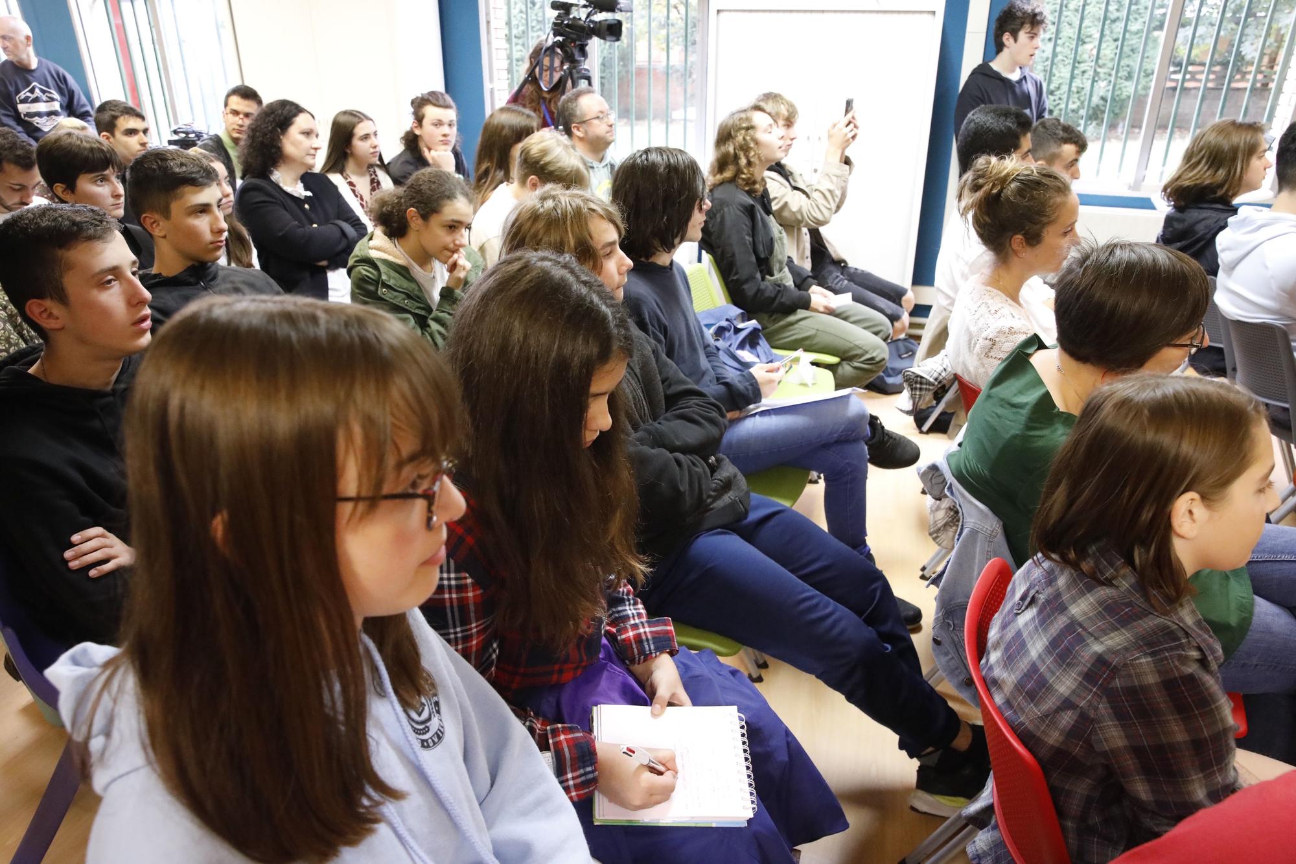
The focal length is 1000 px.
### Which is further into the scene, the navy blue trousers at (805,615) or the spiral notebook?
navy blue trousers

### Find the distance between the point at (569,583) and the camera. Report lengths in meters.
1.23

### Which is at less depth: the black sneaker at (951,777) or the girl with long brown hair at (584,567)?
girl with long brown hair

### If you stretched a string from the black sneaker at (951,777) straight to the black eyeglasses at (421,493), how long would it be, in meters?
1.19

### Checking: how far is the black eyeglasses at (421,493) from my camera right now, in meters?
0.83

